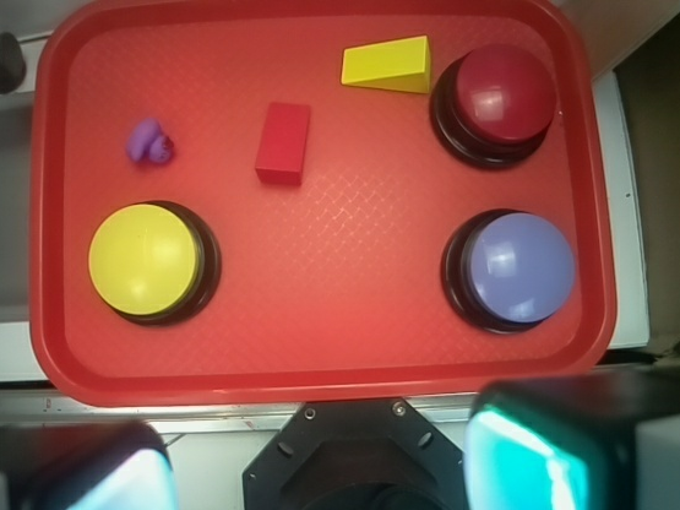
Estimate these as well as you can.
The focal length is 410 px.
Prompt: distance from the yellow button at [147, 262] to the yellow wedge at [389, 64]?
Response: approximately 21.8 centimetres

Prompt: Any idea how far the blue button at [515, 267] is from the red button at [498, 97]?
Response: approximately 11.3 centimetres

Prompt: Before I go further, how long is the yellow wedge?
Response: approximately 6.5 centimetres

Prompt: Range to the yellow button at [147, 262]?
Response: approximately 26.4 centimetres

Prompt: Depth reading at the blue button at [515, 267]?
Response: approximately 26.0 centimetres

Prompt: Can you estimate how wide the yellow wedge actually is?
Response: approximately 3.2 centimetres

